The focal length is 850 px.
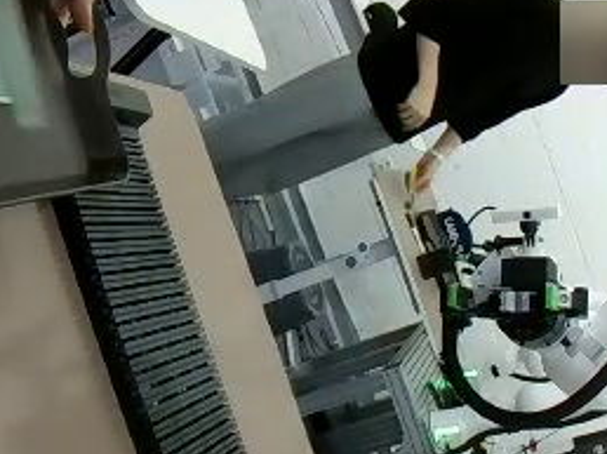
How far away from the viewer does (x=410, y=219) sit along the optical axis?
269.2 centimetres

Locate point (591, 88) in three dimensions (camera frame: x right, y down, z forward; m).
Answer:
(1.484, -0.757, 4.230)

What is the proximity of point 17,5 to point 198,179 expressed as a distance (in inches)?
15.84

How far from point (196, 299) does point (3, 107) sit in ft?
1.162

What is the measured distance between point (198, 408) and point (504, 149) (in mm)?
3777

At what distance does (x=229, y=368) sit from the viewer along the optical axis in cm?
96.8

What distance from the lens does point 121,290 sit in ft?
2.502

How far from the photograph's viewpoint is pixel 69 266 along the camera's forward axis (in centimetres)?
73.5

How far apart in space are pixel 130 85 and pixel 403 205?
1804 millimetres

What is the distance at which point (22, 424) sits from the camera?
23.38 inches

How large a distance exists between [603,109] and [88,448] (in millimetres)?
4038

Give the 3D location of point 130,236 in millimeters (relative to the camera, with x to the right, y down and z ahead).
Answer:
(-169, 7, 823)

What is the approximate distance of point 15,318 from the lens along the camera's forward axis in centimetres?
63.2

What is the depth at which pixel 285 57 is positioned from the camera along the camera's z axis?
14.629 feet

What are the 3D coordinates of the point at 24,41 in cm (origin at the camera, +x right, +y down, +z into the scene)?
(-24.8, -17.5, 73.3)

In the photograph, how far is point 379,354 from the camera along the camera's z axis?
301.3 centimetres

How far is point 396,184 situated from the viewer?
8.846 feet
